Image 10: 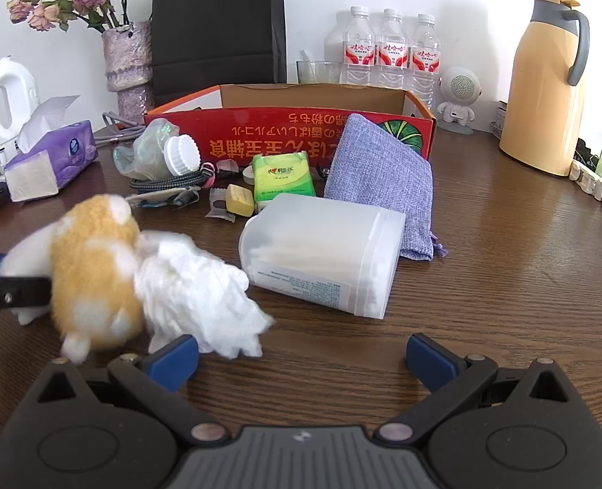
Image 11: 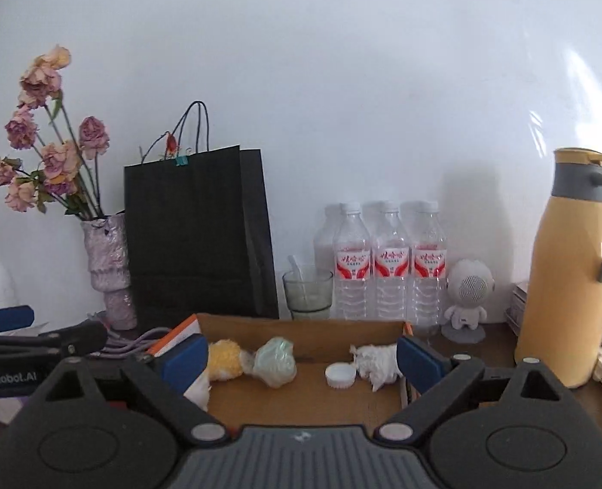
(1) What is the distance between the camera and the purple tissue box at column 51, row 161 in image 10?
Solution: Around 30.9 centimetres.
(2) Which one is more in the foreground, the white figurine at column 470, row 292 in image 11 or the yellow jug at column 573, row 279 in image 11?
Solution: The yellow jug is closer.
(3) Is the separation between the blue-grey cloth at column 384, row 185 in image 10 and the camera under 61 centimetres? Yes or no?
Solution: Yes.
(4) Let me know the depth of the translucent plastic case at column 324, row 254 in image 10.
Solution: Approximately 16.5 centimetres.
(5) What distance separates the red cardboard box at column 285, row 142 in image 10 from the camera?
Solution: Its depth is about 32.6 centimetres.
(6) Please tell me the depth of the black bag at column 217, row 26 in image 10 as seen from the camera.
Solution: It's roughly 46.8 centimetres from the lens.
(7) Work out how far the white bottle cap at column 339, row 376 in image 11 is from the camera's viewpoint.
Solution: The depth is 39.1 centimetres.
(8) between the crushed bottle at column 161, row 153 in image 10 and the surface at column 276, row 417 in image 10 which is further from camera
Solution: The crushed bottle at column 161, row 153 in image 10 sits farther back.
